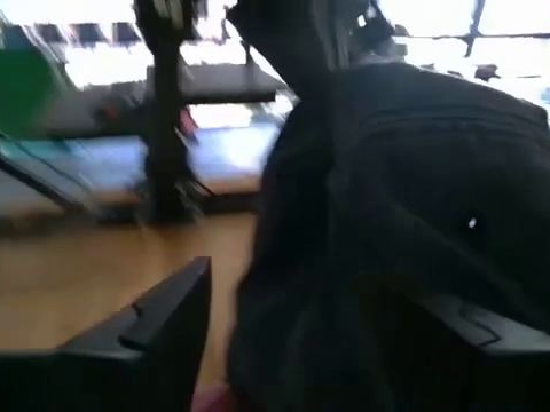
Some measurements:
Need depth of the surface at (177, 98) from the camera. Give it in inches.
~23.0 inches

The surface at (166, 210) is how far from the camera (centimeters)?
~72.1 centimeters

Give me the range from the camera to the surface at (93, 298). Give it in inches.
~20.6 inches

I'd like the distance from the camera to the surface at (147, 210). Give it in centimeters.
~72.5 centimeters

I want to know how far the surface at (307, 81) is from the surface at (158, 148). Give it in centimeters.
~50.9 centimeters

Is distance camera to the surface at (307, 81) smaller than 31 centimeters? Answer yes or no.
yes

